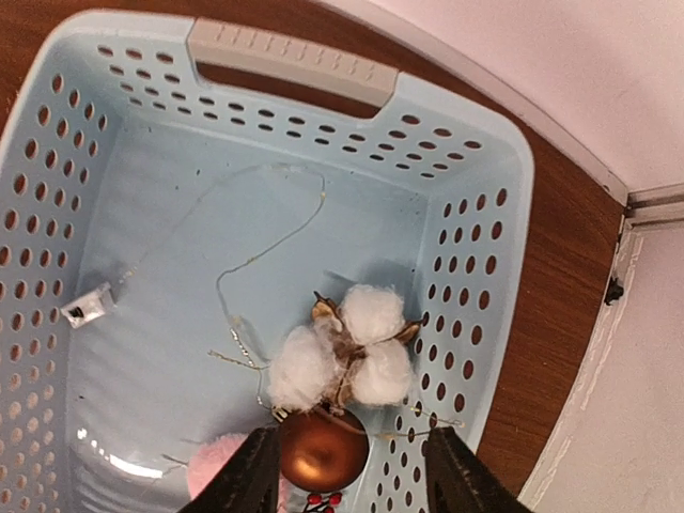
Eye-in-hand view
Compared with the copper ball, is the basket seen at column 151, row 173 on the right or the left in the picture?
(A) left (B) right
A
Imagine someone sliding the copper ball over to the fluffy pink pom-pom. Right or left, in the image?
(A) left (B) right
A
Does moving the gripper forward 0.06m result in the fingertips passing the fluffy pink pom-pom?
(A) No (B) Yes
B
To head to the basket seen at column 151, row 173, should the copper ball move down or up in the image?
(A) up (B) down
A
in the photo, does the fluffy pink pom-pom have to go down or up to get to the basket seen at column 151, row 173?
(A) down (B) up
B
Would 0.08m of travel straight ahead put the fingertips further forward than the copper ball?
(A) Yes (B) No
A
